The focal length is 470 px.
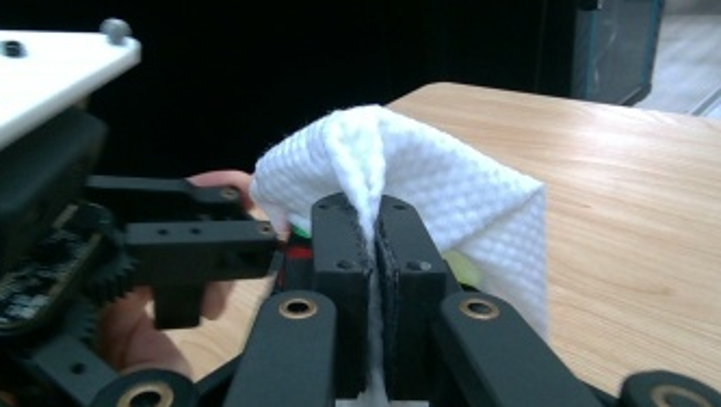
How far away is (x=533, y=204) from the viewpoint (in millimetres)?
117

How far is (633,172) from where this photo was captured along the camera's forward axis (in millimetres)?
398

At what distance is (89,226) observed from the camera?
127mm

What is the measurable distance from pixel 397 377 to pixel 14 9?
99.8cm

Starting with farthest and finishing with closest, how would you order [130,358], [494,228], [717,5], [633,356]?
[717,5]
[633,356]
[130,358]
[494,228]

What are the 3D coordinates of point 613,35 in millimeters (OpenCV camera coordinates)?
(824, -549, 1608)

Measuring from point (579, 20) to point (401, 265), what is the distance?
4.837ft

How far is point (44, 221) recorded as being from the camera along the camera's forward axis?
0.104m

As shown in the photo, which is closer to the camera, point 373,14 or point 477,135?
point 477,135

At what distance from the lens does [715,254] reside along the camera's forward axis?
30.8 cm

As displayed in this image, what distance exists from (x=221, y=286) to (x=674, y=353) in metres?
0.231

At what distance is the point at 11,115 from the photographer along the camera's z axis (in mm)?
79

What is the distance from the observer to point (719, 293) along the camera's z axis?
28.1 cm

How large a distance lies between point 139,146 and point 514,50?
1034mm

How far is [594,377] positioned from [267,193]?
8.08 inches

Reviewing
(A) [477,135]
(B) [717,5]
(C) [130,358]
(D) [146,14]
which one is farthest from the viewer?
(B) [717,5]

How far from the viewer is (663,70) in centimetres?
217.3

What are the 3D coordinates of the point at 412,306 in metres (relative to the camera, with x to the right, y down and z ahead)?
(0.008, 0.016, 0.075)

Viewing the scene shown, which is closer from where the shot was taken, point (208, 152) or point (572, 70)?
point (208, 152)

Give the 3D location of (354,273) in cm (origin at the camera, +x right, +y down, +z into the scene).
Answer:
(-0.1, 1.1, 7.5)

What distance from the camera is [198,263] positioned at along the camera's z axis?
147 mm

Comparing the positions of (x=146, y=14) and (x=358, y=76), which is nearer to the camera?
(x=146, y=14)
